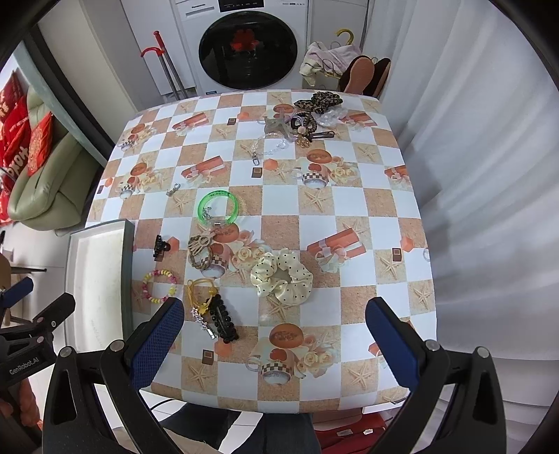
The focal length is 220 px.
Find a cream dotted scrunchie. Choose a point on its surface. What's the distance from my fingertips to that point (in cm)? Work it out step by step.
Where the fingertips would meet: pixel (275, 297), depth ≈ 12.9 cm
Cream dotted scrunchie: pixel (293, 292), depth ≈ 31.9 cm
Ahead = object depth − fingertip depth = 31.9 − 12.9 = 19.0 cm
Right of the fingertips ≈ 2.9 cm
Down from the fingertips ≈ 4.5 cm
Straight-line distance = √(ahead² + right² + down²) = √(19.0² + 2.9² + 4.5²) = 19.7 cm
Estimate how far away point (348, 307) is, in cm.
32.5
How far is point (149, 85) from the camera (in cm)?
80.8
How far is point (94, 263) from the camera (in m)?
0.357
